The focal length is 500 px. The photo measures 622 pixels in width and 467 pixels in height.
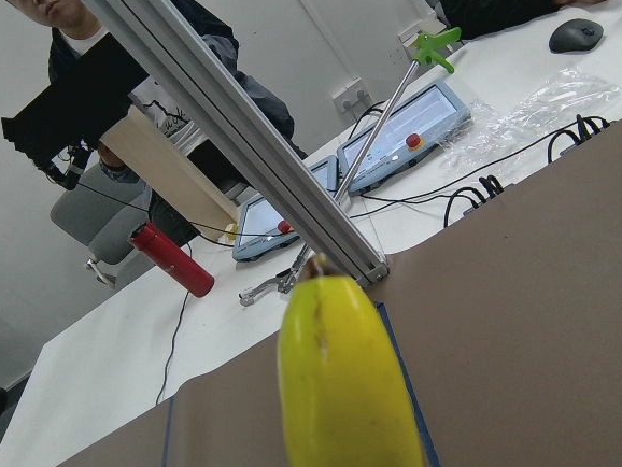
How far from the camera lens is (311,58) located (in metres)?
2.434

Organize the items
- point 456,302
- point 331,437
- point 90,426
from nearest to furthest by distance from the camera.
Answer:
1. point 331,437
2. point 456,302
3. point 90,426

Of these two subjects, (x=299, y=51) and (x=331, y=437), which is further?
(x=299, y=51)

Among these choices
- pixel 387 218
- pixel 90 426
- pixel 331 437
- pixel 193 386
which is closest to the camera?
pixel 331 437

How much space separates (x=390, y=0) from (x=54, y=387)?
6.876ft

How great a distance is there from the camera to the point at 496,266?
1.976 feet

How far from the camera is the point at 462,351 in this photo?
554 millimetres

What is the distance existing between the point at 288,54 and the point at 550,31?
1.548m

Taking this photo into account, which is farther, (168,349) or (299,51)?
(299,51)

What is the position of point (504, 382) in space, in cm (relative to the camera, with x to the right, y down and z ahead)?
(19.5, 15.1, 50.0)

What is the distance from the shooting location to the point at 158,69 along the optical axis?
51.0cm

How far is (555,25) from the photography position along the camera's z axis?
106.0 cm

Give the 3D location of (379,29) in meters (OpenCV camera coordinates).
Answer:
(0.329, -0.983, 2.399)

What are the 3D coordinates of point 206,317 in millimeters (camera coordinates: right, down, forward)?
(-240, 193, 1140)

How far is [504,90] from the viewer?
3.328ft

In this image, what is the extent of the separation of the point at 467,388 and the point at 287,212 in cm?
28.9

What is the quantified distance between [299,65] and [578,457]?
7.494 ft

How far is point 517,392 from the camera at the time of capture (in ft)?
1.591

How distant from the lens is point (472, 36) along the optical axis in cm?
125.4

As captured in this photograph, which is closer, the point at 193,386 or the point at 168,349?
the point at 193,386

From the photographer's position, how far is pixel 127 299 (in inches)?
58.34

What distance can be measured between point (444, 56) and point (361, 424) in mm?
1288

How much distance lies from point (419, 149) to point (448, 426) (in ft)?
2.075
